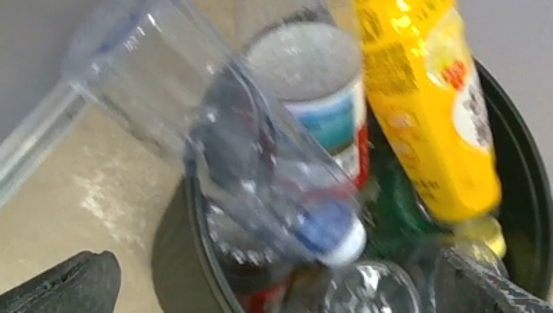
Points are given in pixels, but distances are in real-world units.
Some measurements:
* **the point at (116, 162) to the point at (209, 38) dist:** 34.6 cm
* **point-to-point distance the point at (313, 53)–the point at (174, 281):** 28.7 cm
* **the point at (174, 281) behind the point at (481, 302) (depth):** 40.2 cm
